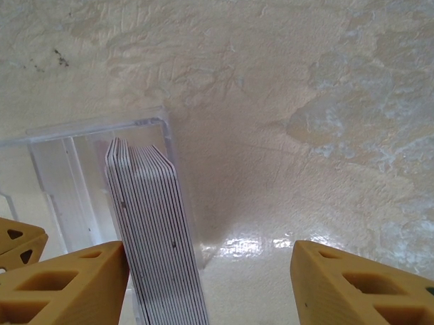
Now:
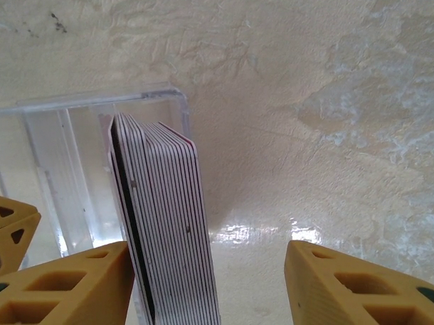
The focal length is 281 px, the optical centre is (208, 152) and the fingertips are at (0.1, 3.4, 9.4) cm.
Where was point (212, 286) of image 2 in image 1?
[199, 293]
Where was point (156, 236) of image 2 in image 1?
[145, 252]
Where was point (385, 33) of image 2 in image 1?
[362, 49]
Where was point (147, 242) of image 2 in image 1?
[138, 257]
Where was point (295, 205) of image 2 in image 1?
[290, 217]
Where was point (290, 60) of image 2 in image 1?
[274, 79]
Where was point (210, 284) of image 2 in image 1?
[197, 292]
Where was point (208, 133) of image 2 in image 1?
[202, 151]
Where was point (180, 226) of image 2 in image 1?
[166, 242]
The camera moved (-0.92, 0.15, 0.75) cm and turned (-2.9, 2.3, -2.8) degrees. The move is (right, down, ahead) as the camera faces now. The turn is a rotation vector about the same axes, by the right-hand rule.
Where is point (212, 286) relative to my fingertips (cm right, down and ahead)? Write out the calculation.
Same point in image 1: (199, 293)
Lens distortion: small
Without the rotation = (199, 293) rotated by (2.9, -2.3, 2.8) degrees = (182, 275)
Parallax in x = 182 - 212 = -30 px
Pixels from centre = 182 - 208 = -26 px
Depth = (focal length * move right - pixels from centre * move ahead) / parallax = (281 * (-0.92) - (-26) * 0.75) / (-30) = (-258.52 - (-19.5)) / (-30) = -239.02 / (-30) = 8.0 cm
Right of the camera = (x - centre x) * depth / focal length = (212 - 208) * 8.0 / 281 = 0.1 cm
Down from the camera = (y - centre y) * depth / focal length = (286 - 152) * 8.0 / 281 = 3.8 cm
From the fingertips = (right, down, depth) - fingertips = (0.1, 3.8, 8.0) - (0.1, 3.4, 9.4) = (0.0, 0.4, -1.4) cm
If I closed now, would that point be between the fingertips? yes
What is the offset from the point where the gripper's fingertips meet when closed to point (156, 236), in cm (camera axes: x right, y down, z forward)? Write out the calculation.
Same point in image 1: (145, 252)
Lens distortion: small
Without the rotation = (145, 252) rotated by (2.9, -2.3, 2.8) degrees = (130, 234)
Parallax in x = 130 - 156 = -26 px
Pixels from centre = 130 - 208 = -78 px
Depth = (focal length * move right - pixels from centre * move ahead) / parallax = (281 * (-0.92) - (-78) * 0.75) / (-26) = (-258.52 - (-58.5)) / (-26) = -200.02 / (-26) = 7.7 cm
Right of the camera = (x - centre x) * depth / focal length = (156 - 208) * 7.7 / 281 = -1.4 cm
Down from the camera = (y - centre y) * depth / focal length = (236 - 152) * 7.7 / 281 = 2.3 cm
From the fingertips = (right, down, depth) - fingertips = (-1.4, 2.3, 7.7) - (0.1, 3.4, 9.4) = (-1.5, -1.1, -1.7) cm
If I closed now, would that point be between the fingertips? maybe
